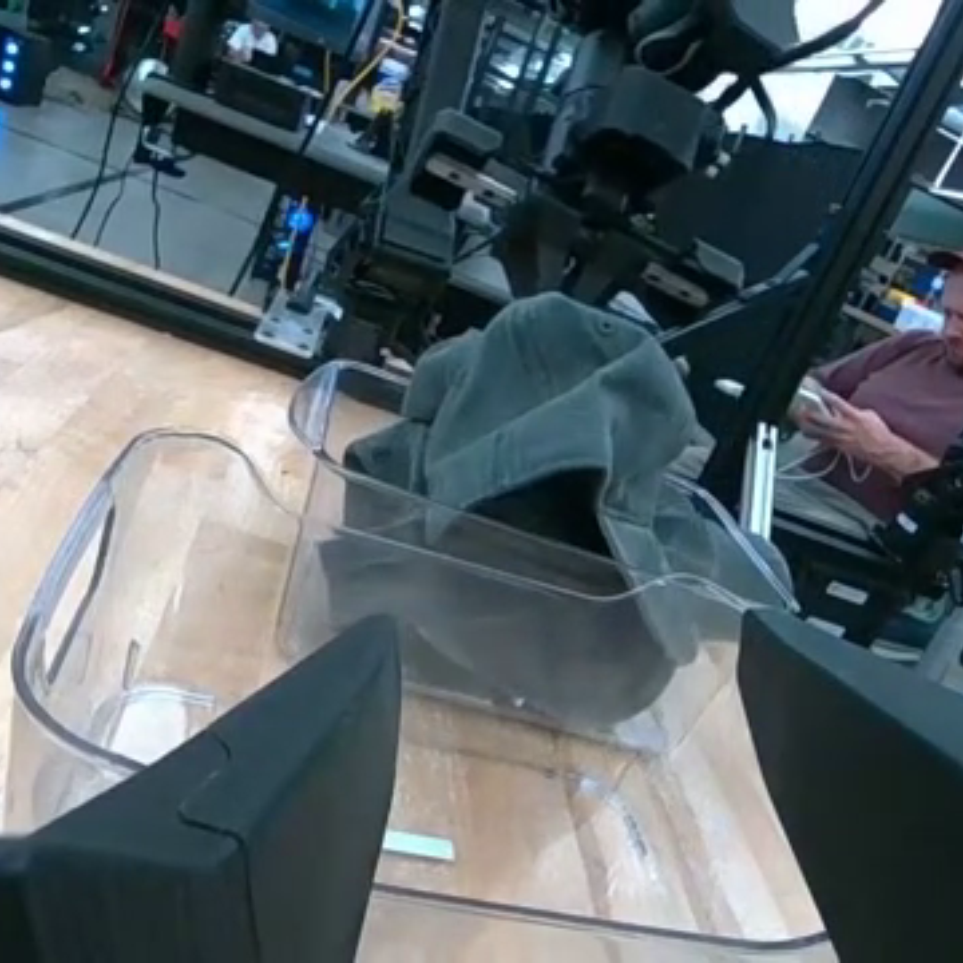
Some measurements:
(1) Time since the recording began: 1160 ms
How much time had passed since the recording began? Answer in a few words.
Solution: 1160 ms
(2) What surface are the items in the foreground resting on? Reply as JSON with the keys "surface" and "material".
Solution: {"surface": "tabletop", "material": "wood"}
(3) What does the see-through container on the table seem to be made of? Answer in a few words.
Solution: Clear plastic
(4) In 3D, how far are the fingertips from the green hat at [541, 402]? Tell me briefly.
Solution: That's about 10.0 inches.
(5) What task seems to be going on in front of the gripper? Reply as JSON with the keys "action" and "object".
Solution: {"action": "picking up or placing in a bin", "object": "hat"}
